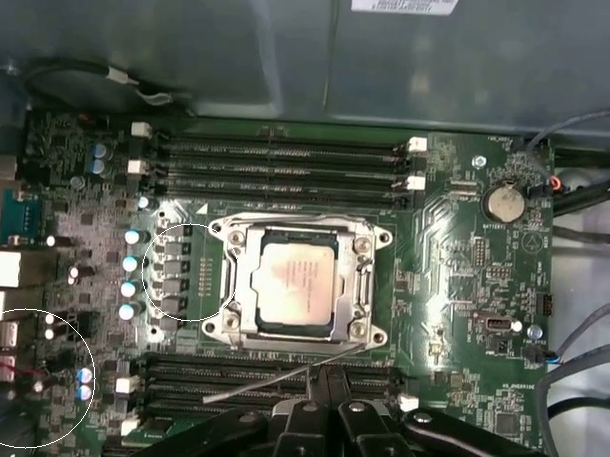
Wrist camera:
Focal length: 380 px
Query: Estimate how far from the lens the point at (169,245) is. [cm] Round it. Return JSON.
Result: {"estimate_cm": 21}
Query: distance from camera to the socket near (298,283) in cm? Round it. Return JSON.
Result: {"estimate_cm": 20}
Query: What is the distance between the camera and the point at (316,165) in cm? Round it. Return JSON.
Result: {"estimate_cm": 21}
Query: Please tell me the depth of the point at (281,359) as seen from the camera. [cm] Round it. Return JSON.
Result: {"estimate_cm": 21}
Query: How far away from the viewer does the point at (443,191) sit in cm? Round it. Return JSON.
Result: {"estimate_cm": 21}
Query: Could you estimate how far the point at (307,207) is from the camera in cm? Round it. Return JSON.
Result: {"estimate_cm": 21}
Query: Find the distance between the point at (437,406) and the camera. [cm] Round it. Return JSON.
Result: {"estimate_cm": 21}
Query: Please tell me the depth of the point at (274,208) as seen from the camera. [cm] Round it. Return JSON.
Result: {"estimate_cm": 21}
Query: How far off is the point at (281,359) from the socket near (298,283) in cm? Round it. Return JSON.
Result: {"estimate_cm": 4}
